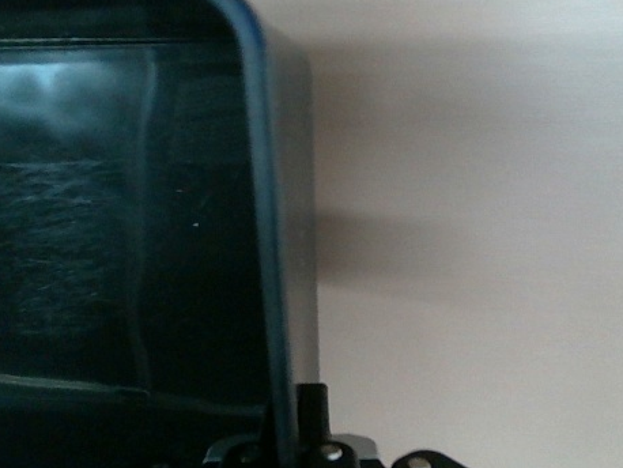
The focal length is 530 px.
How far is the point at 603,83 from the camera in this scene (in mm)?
207

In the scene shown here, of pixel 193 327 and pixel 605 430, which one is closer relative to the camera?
pixel 193 327

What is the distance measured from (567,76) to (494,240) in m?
0.08

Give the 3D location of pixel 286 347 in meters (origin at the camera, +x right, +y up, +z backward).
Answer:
(-0.005, -0.022, -0.105)

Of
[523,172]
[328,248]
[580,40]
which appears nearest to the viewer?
[580,40]

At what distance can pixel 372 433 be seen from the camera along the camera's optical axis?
11.95 inches

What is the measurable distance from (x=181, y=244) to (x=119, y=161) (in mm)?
39

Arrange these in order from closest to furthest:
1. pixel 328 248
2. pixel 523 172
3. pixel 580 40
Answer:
pixel 580 40 → pixel 523 172 → pixel 328 248

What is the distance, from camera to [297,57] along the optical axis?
0.13 m

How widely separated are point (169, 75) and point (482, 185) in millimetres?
141

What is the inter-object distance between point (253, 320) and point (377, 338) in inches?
3.35

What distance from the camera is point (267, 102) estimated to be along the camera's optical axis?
8.8 centimetres

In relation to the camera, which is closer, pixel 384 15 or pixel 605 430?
pixel 384 15

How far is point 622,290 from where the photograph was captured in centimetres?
23.7

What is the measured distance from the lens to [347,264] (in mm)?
267

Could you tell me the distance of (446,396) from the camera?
28.2cm

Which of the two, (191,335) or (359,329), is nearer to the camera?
(191,335)

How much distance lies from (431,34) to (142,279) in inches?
6.18

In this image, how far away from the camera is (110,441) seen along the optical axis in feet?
0.78

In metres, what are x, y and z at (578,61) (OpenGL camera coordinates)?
(0.108, 0.070, -0.206)

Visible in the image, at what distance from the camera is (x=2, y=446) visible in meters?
0.24

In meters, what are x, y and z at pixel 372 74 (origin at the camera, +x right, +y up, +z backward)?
(0.027, 0.070, -0.228)

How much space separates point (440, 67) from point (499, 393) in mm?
170
